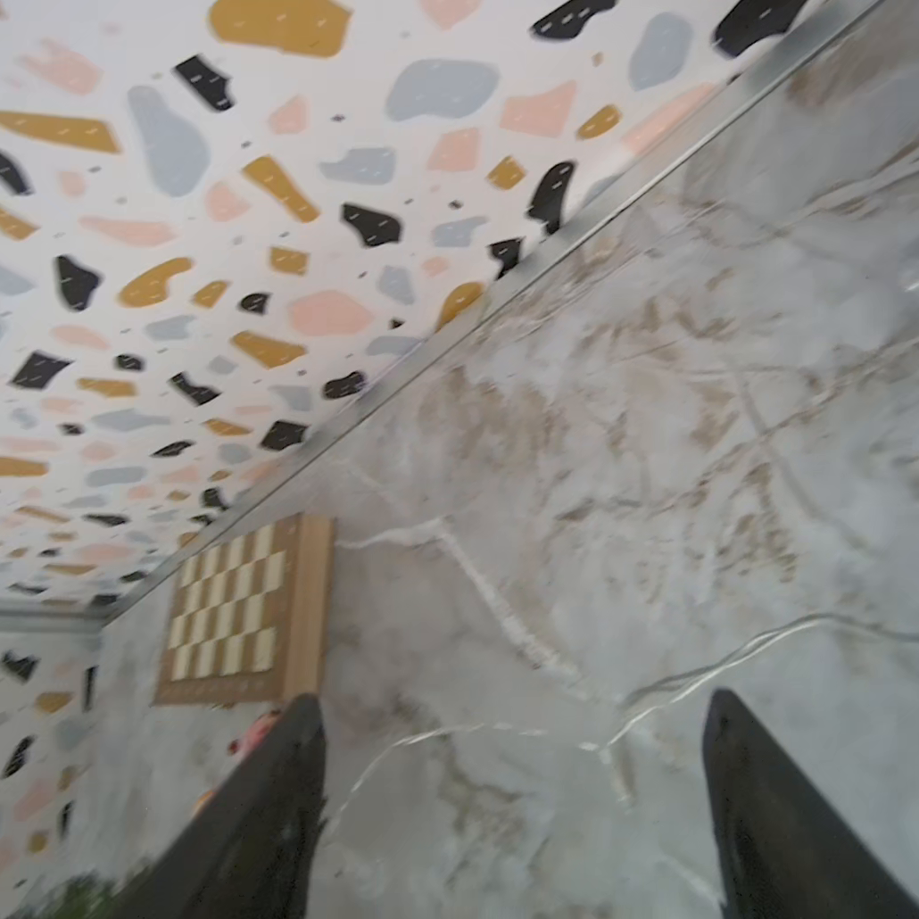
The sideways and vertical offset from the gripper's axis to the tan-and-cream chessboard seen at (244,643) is 20.6 cm to the left and 27.9 cm down.
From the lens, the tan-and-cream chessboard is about 45.2 cm away.
